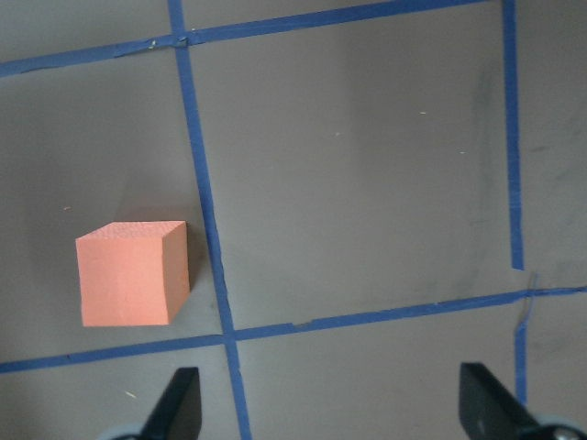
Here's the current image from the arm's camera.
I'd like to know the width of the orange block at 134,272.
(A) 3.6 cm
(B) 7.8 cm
(B) 7.8 cm

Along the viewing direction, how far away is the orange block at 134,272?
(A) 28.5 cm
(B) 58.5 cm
(A) 28.5 cm

